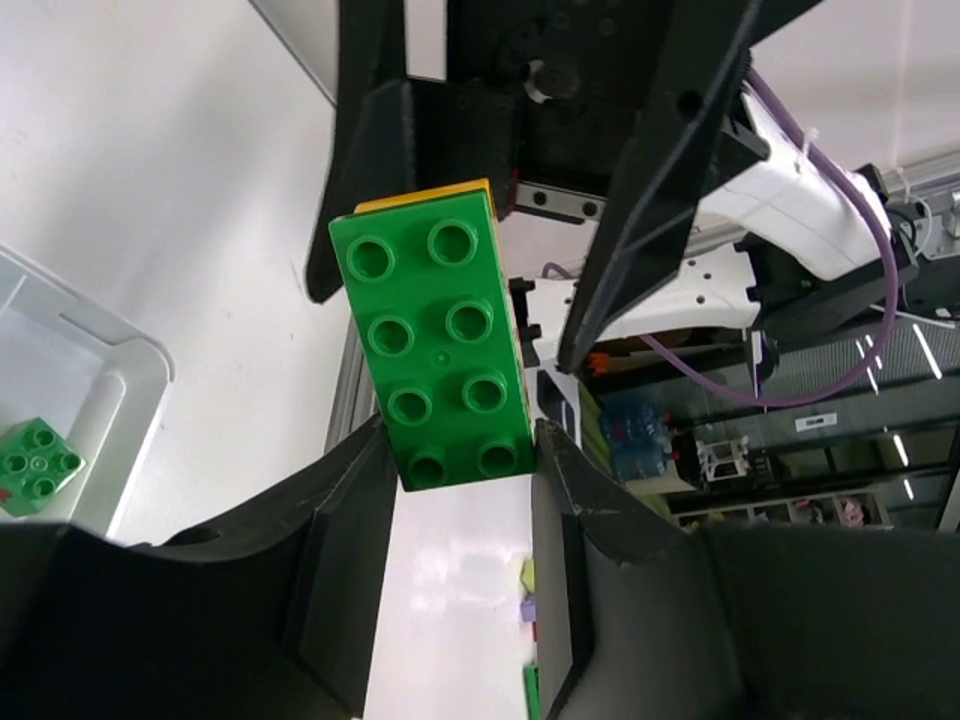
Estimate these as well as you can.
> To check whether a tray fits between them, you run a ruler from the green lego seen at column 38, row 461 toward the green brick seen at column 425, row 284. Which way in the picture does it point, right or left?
Right.
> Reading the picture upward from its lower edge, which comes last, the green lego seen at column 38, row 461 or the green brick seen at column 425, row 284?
The green brick.
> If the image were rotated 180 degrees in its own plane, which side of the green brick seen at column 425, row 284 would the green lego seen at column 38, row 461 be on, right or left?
Right.
